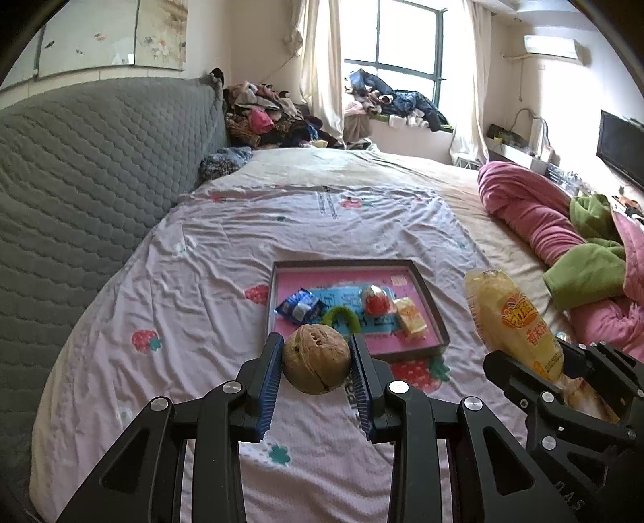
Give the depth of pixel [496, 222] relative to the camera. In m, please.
0.797 m
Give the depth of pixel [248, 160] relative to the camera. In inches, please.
50.8 in
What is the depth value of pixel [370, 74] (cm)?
228.1 cm
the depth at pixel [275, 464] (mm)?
243 mm
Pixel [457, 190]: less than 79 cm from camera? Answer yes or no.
No
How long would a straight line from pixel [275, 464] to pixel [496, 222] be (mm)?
1054 mm
